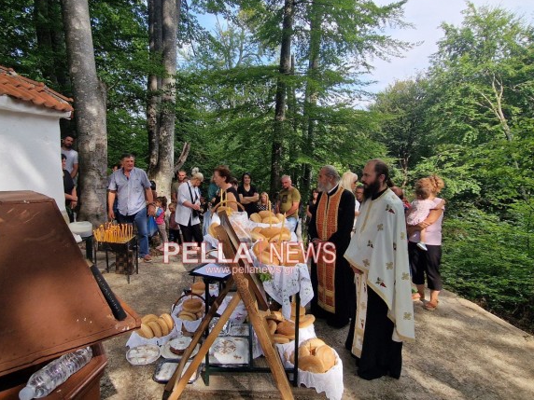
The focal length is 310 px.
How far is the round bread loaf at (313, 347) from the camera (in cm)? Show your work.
Edge pixels: (299, 346), (327, 345)
Real size ≈ 26.2 cm
Size in pixels = √((327 − 299)² + (346 − 345)²) = 28 px
Depth = focal length × real size / size in pixels = 310 × 26.2 / 28 = 290.1 cm
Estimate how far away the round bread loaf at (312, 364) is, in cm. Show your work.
Edge pixels: (298, 360), (331, 367)
Real size ≈ 29.2 cm
Size in pixels = √((331 − 298)² + (367 − 360)²) = 34 px
Depth = focal length × real size / size in pixels = 310 × 29.2 / 34 = 266.2 cm
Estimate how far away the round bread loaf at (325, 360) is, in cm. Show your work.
Edge pixels: (326, 344), (326, 372)
Real size ≈ 24.0 cm
Size in pixels = 372 − 344 = 28 px
Depth = focal length × real size / size in pixels = 310 × 24.0 / 28 = 265.7 cm
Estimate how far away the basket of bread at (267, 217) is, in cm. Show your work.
Edge pixels: (250, 215), (285, 219)
Real size ≈ 34.6 cm
Size in pixels = √((285 − 250)² + (219 − 215)²) = 35 px
Depth = focal length × real size / size in pixels = 310 × 34.6 / 35 = 306.5 cm
